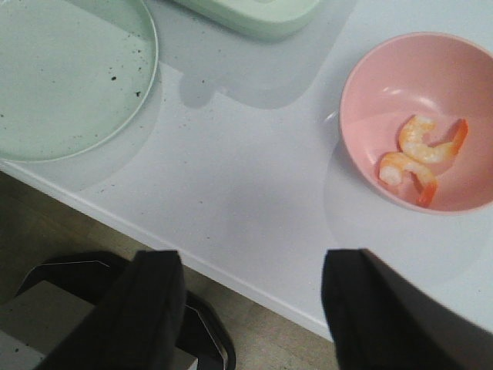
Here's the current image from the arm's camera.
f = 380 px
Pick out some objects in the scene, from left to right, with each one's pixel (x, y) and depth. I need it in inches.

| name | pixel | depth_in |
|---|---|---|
| pale green plate | [73, 73] | 12.9 |
| black and gray object | [144, 309] | 3.3 |
| light green plastic container | [272, 20] | 11.2 |
| shrimp | [393, 166] | 11.7 |
| shrimp | [410, 139] | 12.0 |
| pink bowl | [444, 78] | 11.8 |

